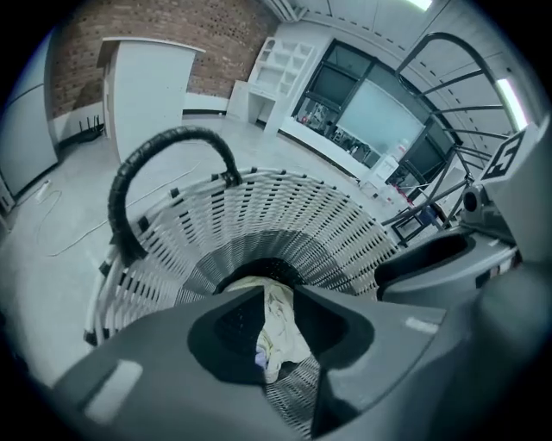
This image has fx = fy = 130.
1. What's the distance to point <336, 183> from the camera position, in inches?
Around 67.3 in
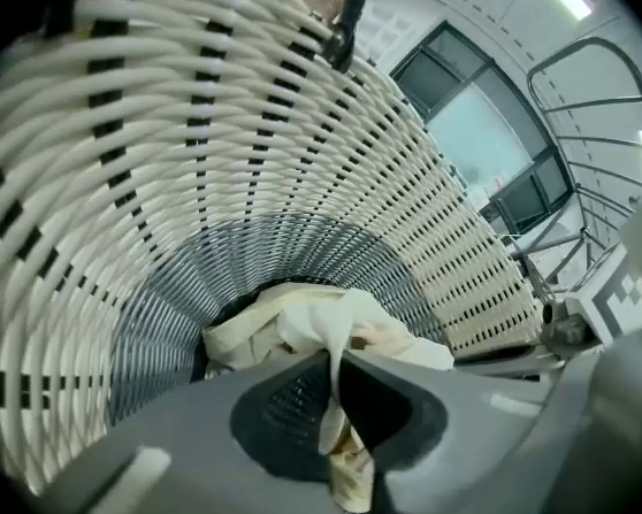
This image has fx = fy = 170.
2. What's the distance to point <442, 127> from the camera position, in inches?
Around 78.4 in
